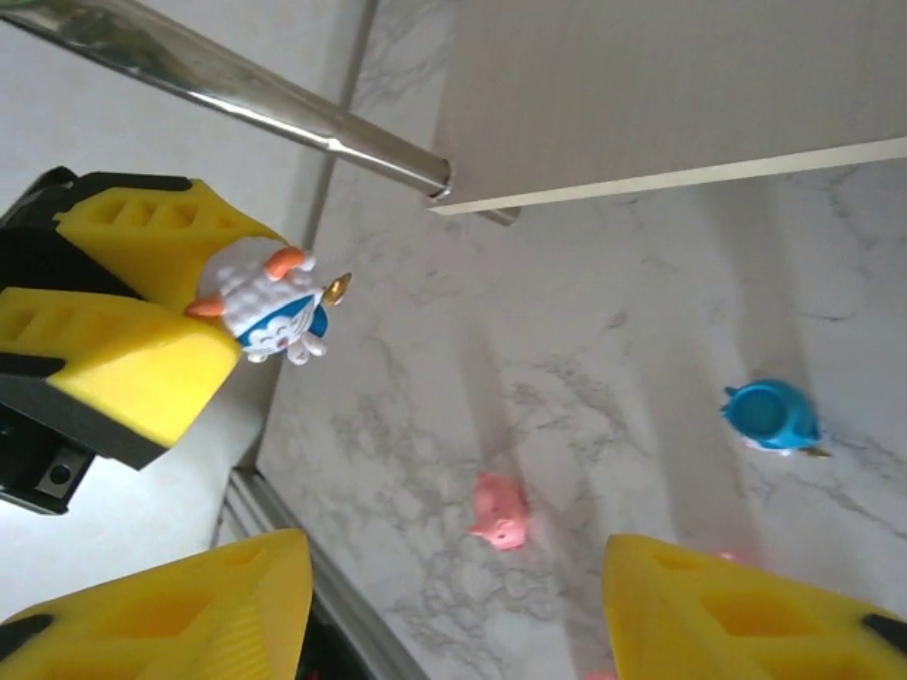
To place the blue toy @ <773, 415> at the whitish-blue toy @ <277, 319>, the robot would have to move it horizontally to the left in the image.
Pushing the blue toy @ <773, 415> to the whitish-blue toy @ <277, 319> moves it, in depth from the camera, closer
